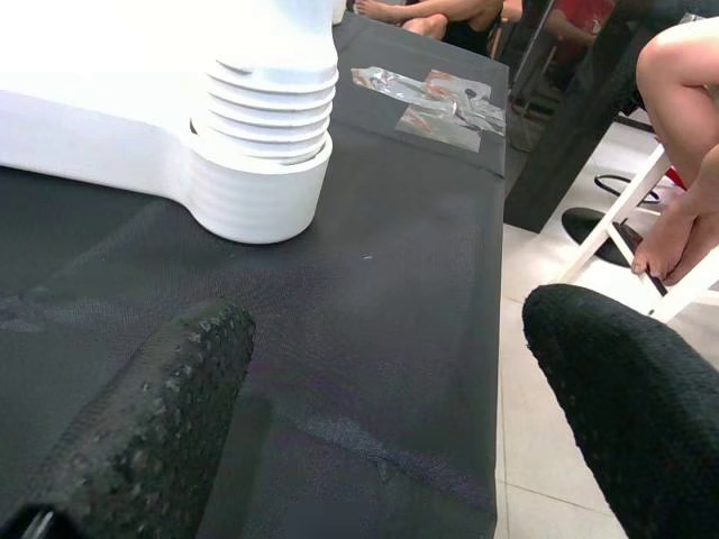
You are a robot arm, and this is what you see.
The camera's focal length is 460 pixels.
is the spot at pixel (673, 493) more distant from the lens than the spot at pixel (224, 40)
(yes/no)
No.
Farther one, the spot at pixel (288, 94) or the spot at pixel (348, 211)?
The spot at pixel (348, 211).
Compute the depth of the spot at pixel (194, 180) in camera coordinates.
~6.9 inches.
